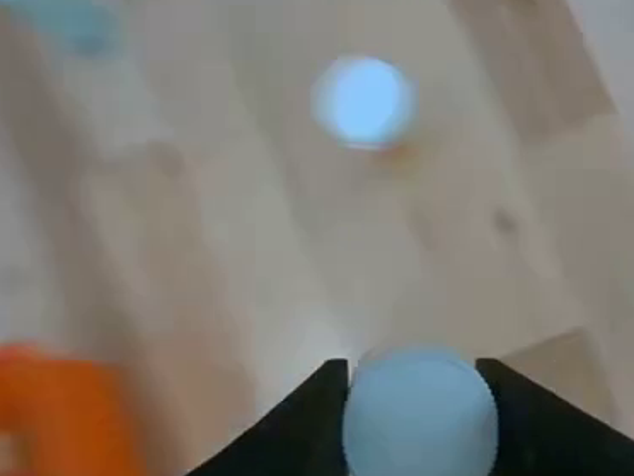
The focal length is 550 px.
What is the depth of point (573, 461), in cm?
6.5
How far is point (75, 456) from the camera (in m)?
0.195
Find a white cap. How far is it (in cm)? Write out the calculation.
Position in the image: (362, 91)
Endpoints: (364, 57), (364, 147)
Size in pixels = 147 − 57 = 90 px
True size ≈ 2.8 cm
Depth = focal length × true size / size in pixels = 550 × 2.8 / 90 = 17.1 cm
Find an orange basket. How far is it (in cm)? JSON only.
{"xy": [7, 422], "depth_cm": 19.5}
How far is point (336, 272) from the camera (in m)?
0.234
